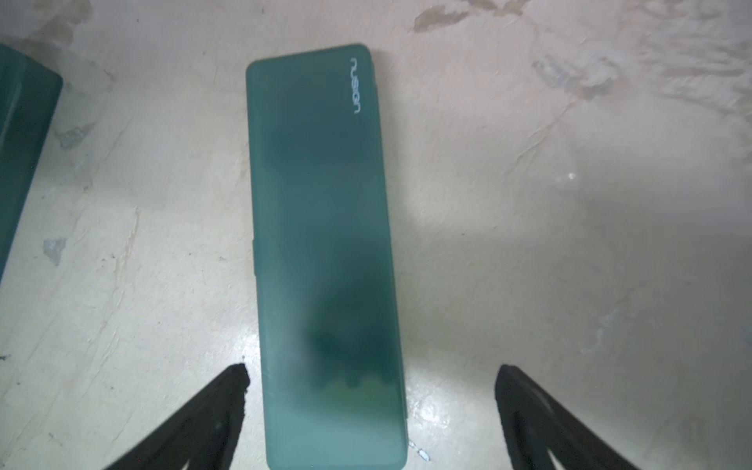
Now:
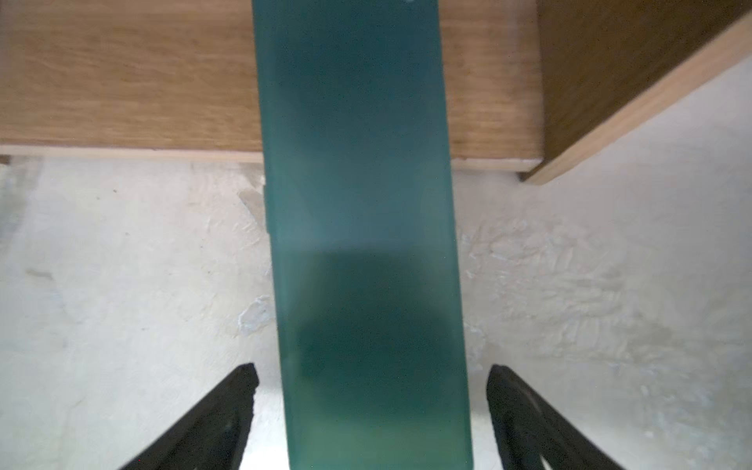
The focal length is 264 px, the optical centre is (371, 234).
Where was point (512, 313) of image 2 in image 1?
[647, 58]
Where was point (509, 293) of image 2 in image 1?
[649, 43]
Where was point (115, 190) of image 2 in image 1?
out of view
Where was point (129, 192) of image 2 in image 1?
out of view
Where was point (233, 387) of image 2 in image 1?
on the gripper
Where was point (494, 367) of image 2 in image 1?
on the gripper
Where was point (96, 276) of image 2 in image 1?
out of view
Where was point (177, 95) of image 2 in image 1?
out of view
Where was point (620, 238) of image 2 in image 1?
out of view
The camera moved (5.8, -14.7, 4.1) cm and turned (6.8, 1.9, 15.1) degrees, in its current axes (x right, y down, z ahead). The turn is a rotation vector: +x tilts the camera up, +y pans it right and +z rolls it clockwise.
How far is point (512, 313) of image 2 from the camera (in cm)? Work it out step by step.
Match in image 1: (647, 58)
Lens distortion: small, but non-square pixels can throw off triangulation
Estimated depth ~ 12.6 cm
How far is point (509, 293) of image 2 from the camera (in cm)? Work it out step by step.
Match in image 1: (649, 43)
Lens distortion: small, but non-square pixels can throw off triangulation
Estimated depth ~ 12.8 cm
